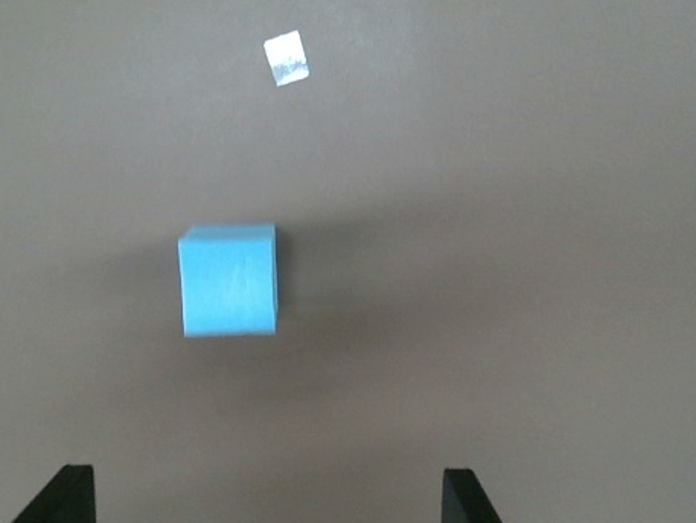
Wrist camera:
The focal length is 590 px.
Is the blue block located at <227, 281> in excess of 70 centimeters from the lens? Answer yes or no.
No

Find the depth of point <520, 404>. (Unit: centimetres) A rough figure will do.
About 48 centimeters

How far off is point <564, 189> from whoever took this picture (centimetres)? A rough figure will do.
About 44 centimeters

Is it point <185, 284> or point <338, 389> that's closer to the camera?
Point <185, 284>

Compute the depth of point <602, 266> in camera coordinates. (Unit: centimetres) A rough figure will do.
About 45 centimeters

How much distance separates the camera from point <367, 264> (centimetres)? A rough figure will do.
About 44 centimeters

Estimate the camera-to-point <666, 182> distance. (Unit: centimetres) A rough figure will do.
About 44 centimeters

